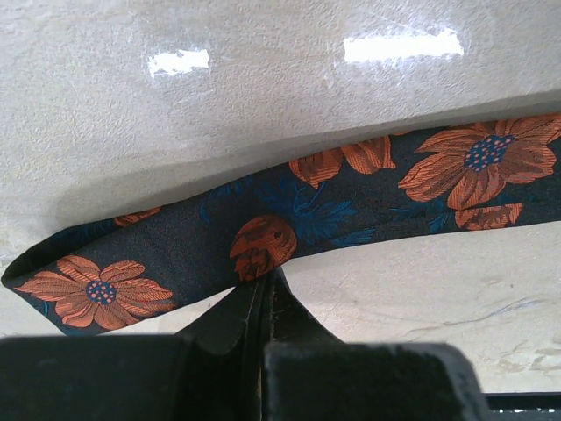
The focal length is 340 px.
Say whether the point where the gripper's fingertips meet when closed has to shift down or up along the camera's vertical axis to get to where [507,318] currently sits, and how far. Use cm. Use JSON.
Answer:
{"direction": "down", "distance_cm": 3.1}

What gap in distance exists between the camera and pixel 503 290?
0.161 meters

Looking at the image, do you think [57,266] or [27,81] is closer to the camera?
[27,81]

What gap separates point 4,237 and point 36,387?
14.2 centimetres

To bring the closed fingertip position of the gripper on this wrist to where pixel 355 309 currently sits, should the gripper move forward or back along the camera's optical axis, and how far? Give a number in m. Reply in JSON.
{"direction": "forward", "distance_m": 0.024}

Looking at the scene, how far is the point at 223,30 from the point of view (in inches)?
3.36

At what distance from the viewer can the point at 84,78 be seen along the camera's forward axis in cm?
9.4

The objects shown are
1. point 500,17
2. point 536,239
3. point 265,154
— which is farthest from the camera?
point 536,239

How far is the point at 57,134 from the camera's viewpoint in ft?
0.347

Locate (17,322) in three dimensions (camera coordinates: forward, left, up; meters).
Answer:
(0.184, 0.146, -0.059)

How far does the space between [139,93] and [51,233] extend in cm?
7.8

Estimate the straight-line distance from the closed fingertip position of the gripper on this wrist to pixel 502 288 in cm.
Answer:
11.2

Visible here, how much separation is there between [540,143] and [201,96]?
0.324 feet

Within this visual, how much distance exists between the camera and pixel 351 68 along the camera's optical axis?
0.092 meters

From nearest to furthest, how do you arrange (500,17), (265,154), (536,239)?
(500,17) < (265,154) < (536,239)

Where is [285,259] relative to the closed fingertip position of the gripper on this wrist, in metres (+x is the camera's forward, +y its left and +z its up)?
(-0.024, -0.008, 0.008)

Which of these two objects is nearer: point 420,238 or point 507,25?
point 507,25

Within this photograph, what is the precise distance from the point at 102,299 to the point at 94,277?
0.45 inches

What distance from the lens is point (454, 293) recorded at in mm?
163

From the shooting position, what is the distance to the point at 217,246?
4.72 inches

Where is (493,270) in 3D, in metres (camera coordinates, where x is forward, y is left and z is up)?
(0.151, -0.092, -0.025)

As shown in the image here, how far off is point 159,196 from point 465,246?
122 millimetres

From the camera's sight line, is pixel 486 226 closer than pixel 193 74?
No

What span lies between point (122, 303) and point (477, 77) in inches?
5.66

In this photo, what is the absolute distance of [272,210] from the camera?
0.115 meters

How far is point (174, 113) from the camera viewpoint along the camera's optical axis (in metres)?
0.101

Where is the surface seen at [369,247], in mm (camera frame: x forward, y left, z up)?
(141, -34, -14)
